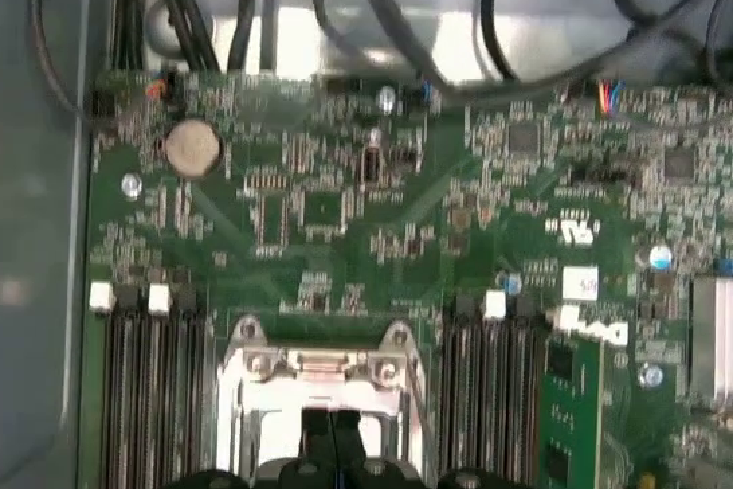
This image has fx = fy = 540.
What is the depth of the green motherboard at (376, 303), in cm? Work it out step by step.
True size ≈ 22.0 cm
Endpoints: (87, 294), (723, 314)
Size in the image = √((723 - 87)² + (314 - 294)²) = 636 px
Depth = focal length × true size / size in the image = 540 × 22.0 / 636 = 18.7 cm
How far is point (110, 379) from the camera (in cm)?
19.7
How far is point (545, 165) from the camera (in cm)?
19.8
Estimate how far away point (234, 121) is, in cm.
20.1
